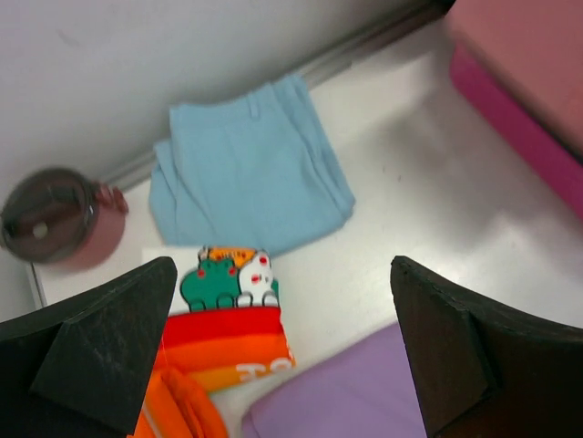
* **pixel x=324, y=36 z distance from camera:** 597 mm
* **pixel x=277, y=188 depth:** 510 mm
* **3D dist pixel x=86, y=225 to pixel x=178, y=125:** 196 mm
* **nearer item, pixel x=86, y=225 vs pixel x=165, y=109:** pixel x=86, y=225
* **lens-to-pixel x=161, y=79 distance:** 529 mm
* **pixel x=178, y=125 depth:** 544 mm
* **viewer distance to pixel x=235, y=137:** 543 mm
